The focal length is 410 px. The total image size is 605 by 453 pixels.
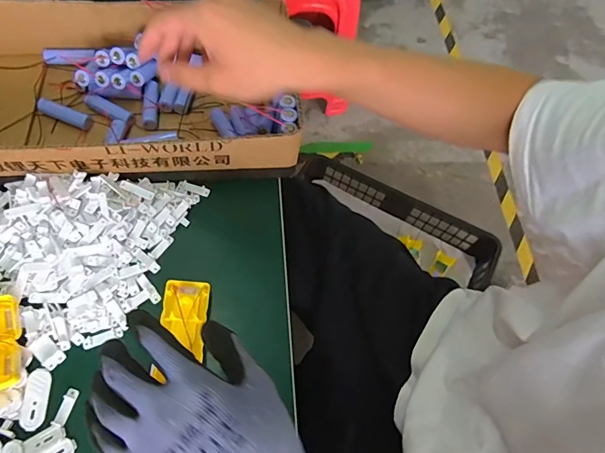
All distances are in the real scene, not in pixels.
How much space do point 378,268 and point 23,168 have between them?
444 mm

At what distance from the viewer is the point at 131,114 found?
47.3cm

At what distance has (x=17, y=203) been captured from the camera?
0.380 meters

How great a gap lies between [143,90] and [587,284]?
0.474 meters

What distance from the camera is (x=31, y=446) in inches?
12.38

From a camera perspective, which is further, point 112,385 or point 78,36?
point 78,36

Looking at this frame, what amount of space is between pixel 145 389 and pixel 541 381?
29.6 centimetres

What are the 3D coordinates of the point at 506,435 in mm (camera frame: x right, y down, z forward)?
(177, 185, 384)

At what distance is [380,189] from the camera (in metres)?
1.253

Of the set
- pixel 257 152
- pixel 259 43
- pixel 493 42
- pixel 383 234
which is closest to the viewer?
pixel 259 43

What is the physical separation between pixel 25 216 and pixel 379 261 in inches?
17.16

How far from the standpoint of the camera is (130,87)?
470 mm

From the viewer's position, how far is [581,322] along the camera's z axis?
0.312 m

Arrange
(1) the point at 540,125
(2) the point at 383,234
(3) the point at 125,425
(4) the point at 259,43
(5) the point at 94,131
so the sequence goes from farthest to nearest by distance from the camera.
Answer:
(2) the point at 383,234
(5) the point at 94,131
(1) the point at 540,125
(4) the point at 259,43
(3) the point at 125,425

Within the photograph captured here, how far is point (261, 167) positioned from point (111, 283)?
197mm

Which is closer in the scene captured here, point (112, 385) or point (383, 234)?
point (112, 385)

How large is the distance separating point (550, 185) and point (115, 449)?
0.378m

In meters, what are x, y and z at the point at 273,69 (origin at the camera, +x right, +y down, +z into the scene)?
(-0.026, -0.126, 0.336)

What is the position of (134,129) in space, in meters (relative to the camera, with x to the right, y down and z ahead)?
(-0.205, -0.117, 0.479)

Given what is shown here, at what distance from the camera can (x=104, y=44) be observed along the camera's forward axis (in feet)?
1.671

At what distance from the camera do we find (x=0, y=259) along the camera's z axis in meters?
0.379

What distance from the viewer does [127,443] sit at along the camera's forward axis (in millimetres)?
233

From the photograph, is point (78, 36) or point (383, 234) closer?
point (78, 36)
